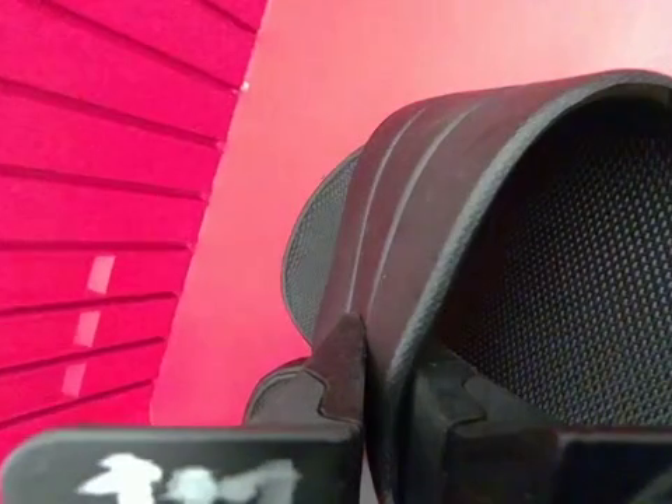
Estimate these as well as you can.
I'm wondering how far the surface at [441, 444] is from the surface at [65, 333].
21.6 centimeters.
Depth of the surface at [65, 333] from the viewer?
21.8 centimeters.
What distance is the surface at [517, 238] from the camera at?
14.1 centimeters.
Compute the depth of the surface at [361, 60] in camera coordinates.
22.4 centimeters.
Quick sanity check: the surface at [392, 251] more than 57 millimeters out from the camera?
Yes.
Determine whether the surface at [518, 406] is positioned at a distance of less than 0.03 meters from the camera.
No.
